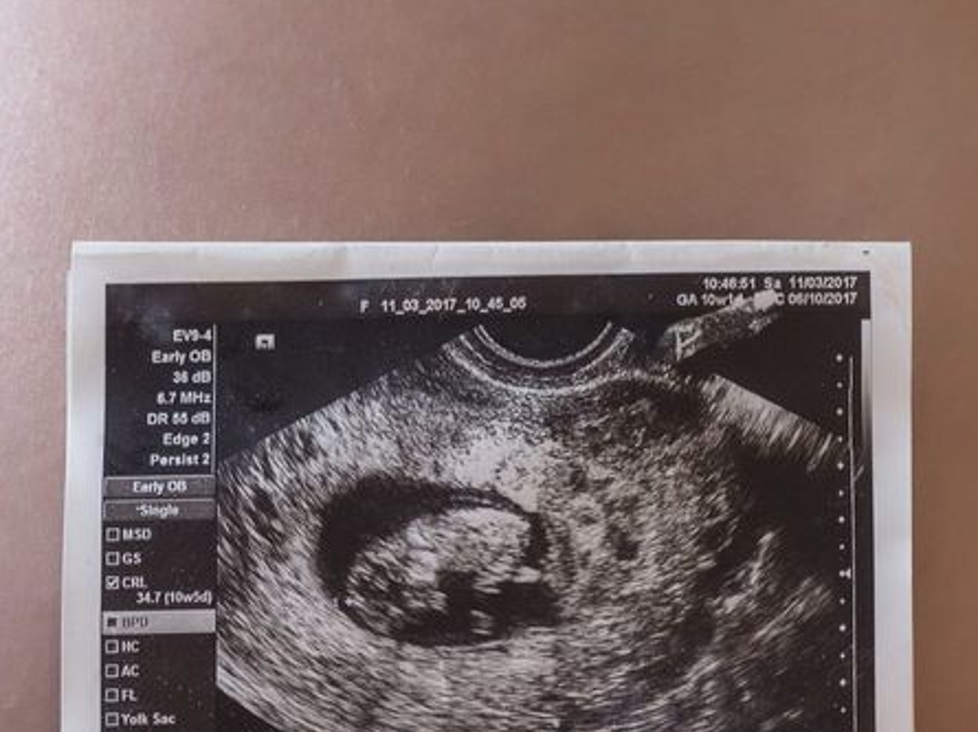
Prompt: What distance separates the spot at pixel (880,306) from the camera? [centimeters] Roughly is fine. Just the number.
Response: 35

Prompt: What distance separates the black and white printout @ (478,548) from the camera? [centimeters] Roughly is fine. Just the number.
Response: 35

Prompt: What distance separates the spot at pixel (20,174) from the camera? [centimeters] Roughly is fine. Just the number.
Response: 35

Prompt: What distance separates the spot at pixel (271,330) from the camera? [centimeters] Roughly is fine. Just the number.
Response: 35

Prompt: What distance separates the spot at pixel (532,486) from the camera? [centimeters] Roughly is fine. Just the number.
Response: 35

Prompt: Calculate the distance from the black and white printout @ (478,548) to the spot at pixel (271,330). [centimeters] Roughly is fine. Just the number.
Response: 4

